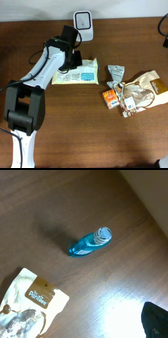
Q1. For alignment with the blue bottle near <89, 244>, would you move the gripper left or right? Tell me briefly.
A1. Confirmed: right.

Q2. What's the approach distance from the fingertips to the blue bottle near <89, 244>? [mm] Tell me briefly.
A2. 253 millimeters from the fingertips.

